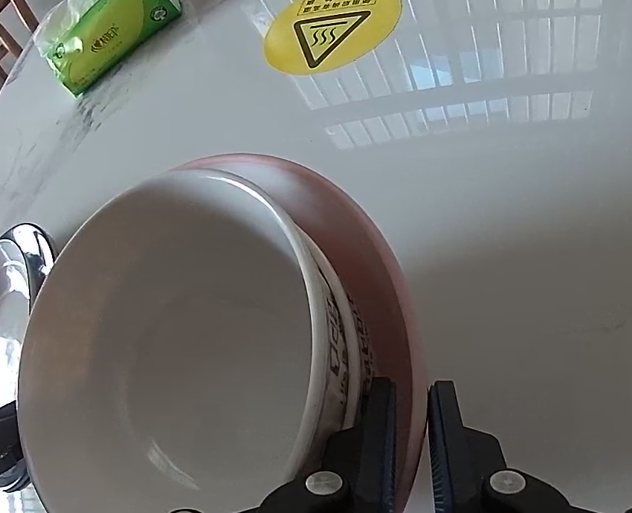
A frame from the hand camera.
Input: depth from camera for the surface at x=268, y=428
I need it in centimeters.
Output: About 14.0 cm.
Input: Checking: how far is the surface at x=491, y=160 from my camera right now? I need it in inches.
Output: About 7.8 in.
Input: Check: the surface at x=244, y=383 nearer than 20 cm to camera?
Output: Yes.
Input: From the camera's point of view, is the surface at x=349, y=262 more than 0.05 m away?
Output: Yes.
